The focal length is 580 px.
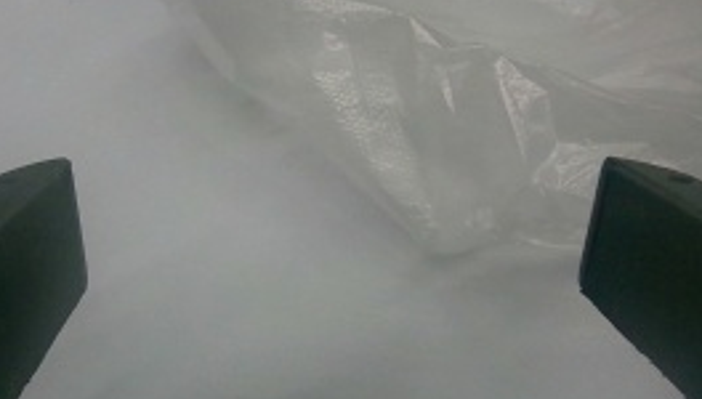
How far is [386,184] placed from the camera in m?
0.148

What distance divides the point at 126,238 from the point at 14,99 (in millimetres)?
80

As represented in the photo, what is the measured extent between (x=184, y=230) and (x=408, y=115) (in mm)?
67

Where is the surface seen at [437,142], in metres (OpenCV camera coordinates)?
(0.020, -0.014, 0.142)

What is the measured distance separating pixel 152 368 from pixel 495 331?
8.1cm

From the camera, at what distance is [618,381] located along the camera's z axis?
0.135 m

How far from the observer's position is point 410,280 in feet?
0.491

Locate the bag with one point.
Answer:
[527,49]

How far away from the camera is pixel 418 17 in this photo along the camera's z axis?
152 millimetres

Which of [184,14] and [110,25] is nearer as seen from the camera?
[184,14]

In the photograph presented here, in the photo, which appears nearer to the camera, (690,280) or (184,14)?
(690,280)

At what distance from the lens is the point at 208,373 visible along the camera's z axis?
0.129 m

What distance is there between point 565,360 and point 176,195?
11.0 centimetres

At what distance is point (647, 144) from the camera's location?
0.422 ft

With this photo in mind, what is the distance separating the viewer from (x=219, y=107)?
0.192m

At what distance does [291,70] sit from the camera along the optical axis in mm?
151

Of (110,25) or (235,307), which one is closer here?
(235,307)

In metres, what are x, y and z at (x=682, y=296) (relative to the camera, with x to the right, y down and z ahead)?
(0.044, 0.013, 0.081)
